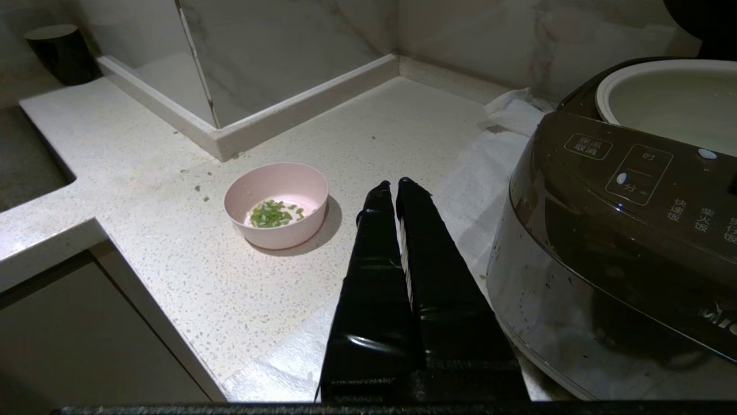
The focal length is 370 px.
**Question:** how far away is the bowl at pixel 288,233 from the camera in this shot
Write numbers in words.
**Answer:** three hundred ninety-two millimetres

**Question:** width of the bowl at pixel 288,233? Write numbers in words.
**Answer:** one hundred sixteen millimetres

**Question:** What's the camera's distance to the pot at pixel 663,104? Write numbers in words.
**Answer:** three hundred sixty-nine millimetres

